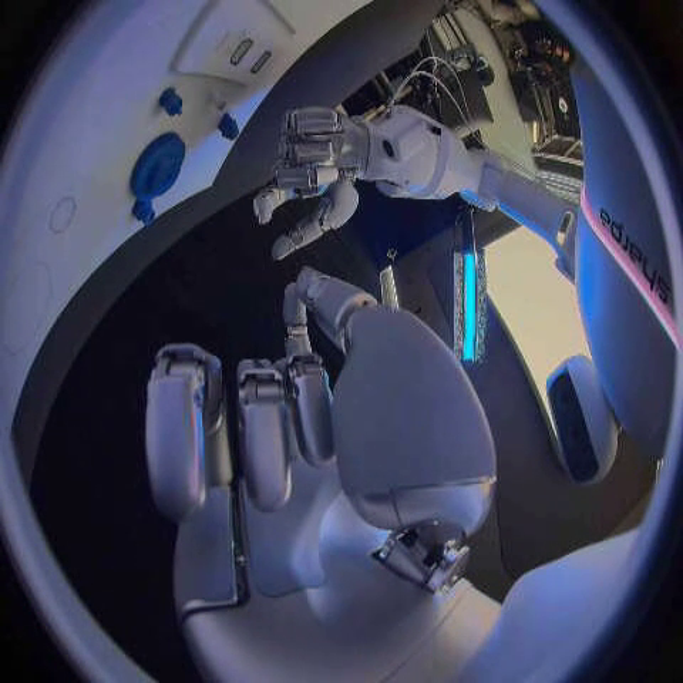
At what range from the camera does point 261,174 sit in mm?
456

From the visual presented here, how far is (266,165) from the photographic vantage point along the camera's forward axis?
429 mm

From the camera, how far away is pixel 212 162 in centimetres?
20.0

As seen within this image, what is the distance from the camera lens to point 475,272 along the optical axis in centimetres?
58.7

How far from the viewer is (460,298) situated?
638mm

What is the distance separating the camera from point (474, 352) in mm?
622

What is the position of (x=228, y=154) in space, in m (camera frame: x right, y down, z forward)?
(-0.173, -0.237, 0.222)

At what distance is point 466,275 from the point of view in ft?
2.020

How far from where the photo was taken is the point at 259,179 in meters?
0.486

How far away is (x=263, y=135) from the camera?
270mm
